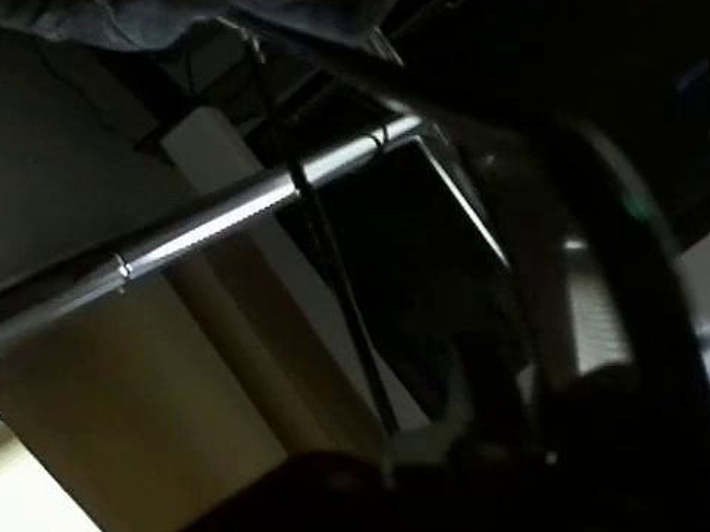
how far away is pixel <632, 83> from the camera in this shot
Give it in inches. 74.4 in
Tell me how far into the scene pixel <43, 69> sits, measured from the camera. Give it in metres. 1.831 m
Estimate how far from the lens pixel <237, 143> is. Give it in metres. 1.687 m
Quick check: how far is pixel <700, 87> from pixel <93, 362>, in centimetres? 112.1 cm
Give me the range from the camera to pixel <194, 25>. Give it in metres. 0.623 m
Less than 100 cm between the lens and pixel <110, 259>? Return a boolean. true
